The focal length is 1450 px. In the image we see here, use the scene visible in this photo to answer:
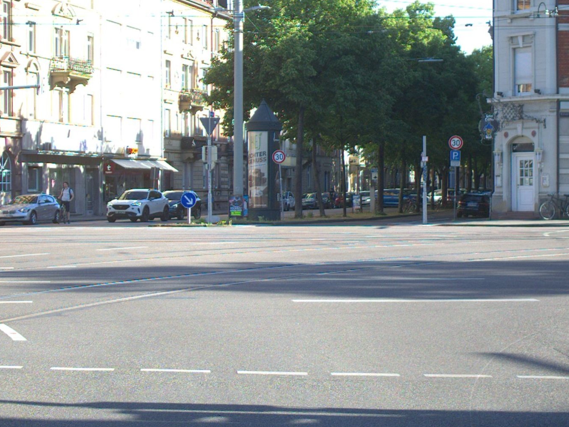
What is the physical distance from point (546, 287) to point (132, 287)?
214 inches

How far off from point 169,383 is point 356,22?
5948 centimetres

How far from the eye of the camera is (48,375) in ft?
34.5

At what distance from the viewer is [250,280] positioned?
19839 millimetres

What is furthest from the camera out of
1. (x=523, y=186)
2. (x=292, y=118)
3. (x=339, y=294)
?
(x=292, y=118)

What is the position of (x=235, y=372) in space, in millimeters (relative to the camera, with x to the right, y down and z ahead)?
(-368, 1188, 10907)

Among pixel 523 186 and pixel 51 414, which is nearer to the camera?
pixel 51 414

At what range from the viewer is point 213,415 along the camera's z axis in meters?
9.00

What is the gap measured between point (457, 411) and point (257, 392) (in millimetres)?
1429

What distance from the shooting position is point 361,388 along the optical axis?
10.3 metres

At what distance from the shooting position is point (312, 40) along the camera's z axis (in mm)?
67797

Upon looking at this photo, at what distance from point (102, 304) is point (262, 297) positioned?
86.1 inches

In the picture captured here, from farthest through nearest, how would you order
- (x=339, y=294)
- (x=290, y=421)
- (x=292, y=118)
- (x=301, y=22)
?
(x=292, y=118) > (x=301, y=22) > (x=339, y=294) > (x=290, y=421)

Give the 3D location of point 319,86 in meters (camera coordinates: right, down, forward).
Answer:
(1.64, -5.96, 68.62)

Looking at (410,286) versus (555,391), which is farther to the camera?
(410,286)

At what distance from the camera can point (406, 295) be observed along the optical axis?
18240 mm

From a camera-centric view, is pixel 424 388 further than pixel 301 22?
No

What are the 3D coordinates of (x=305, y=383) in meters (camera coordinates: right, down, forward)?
(0.15, 1.22, 10.59)

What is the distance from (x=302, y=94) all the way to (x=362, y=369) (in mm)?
56693

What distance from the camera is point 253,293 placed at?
18.0m

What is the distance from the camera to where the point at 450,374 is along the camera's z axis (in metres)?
11.2

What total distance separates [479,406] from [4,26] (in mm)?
66131

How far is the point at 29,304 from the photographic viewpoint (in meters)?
16.0
